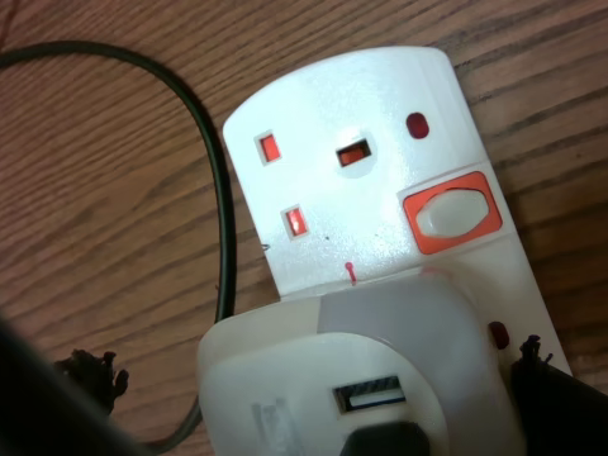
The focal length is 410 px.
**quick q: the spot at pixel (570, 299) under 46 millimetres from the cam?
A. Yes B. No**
B

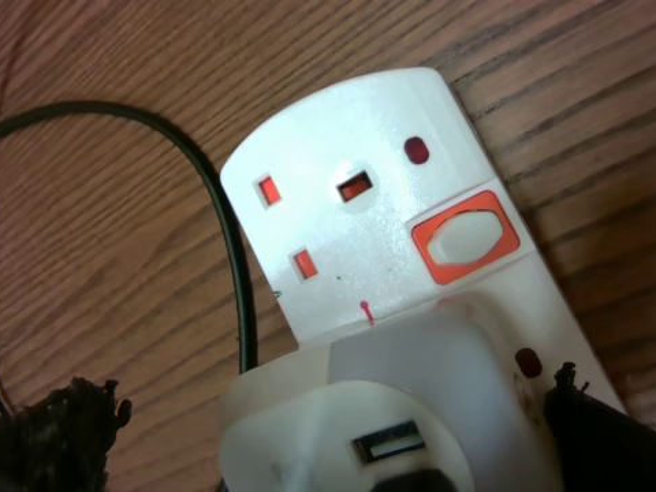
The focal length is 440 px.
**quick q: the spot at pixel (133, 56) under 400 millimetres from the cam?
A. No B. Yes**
B

